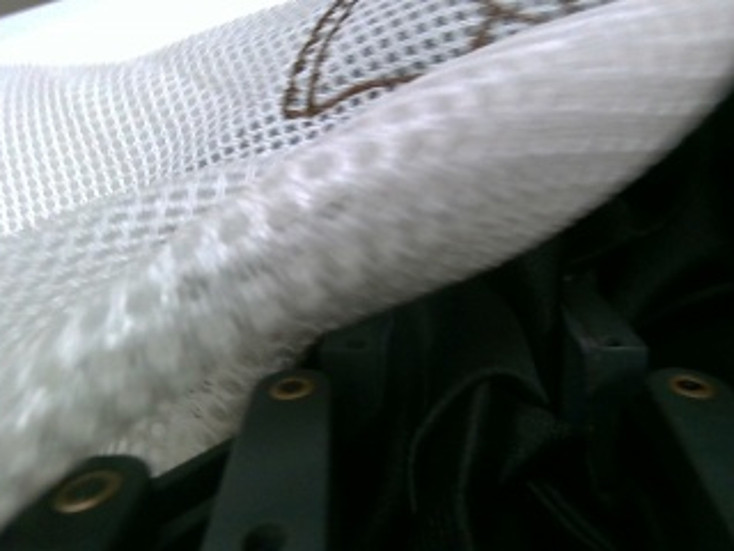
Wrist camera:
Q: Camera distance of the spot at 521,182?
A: 7.0 centimeters.
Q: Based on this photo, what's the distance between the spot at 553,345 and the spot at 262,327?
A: 4.8 centimeters.
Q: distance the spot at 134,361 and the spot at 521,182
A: 6.6 centimeters.
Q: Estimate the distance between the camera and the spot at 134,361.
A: 8.3 centimeters.
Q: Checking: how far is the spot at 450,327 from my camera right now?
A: 8.4 centimeters.
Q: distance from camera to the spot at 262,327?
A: 7.9 centimeters.
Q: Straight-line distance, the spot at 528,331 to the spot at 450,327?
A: 1.4 centimeters.
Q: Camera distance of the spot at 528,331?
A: 8.4 centimeters.
